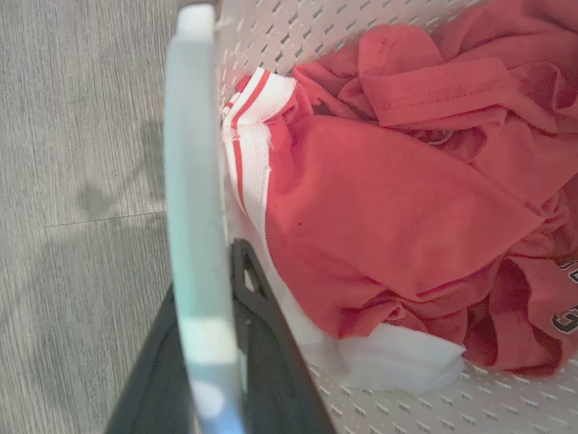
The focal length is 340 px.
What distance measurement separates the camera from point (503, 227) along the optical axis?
0.185 meters

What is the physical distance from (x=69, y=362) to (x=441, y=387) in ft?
0.764

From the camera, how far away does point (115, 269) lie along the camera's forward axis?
0.211 metres

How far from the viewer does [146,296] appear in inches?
8.60

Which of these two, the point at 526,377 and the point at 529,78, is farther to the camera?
the point at 526,377

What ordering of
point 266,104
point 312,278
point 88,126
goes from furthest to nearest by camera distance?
point 88,126 > point 312,278 > point 266,104

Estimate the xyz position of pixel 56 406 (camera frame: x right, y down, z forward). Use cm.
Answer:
(-15.8, 13.1, 20.5)

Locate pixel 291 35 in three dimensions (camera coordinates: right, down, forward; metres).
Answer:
(0.001, -0.084, 0.154)

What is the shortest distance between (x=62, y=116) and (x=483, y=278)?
0.282 meters

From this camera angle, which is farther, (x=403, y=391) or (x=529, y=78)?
(x=403, y=391)

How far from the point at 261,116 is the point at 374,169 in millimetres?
63

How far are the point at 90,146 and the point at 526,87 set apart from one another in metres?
0.250

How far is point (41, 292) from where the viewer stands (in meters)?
0.199

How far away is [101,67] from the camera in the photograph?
0.661 feet

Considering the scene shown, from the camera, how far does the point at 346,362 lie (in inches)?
7.83

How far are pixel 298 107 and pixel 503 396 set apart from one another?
19.1 cm

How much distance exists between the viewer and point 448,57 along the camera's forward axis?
18.3 cm

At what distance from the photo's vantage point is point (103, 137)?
20.4 cm

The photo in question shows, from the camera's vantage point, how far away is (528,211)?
18.3cm

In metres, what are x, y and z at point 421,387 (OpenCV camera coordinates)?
(0.072, 0.094, 0.199)

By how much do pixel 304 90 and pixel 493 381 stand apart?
0.638 feet

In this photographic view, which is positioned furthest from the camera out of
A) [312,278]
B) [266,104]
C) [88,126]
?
[88,126]

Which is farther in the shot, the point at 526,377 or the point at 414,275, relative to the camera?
the point at 526,377
